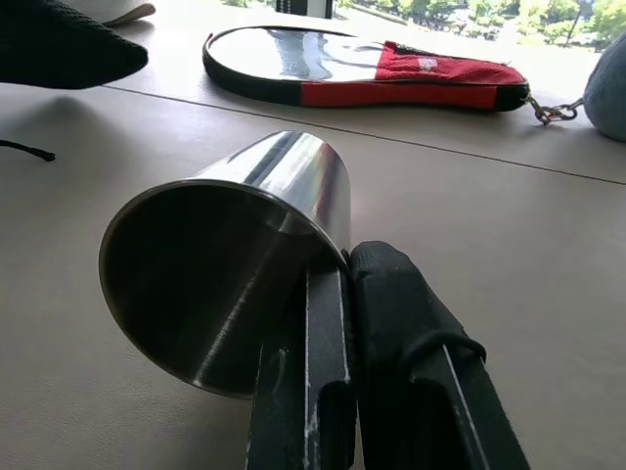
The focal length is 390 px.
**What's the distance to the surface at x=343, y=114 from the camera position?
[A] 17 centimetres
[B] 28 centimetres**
B

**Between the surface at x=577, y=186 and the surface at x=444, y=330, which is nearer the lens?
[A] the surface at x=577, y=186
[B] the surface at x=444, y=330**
B

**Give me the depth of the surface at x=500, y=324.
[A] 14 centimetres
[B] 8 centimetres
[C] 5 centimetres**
A

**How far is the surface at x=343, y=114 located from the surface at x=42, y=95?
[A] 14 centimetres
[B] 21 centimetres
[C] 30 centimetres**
B

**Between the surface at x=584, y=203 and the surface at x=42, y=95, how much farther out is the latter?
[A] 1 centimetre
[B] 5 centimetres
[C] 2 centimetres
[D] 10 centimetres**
B

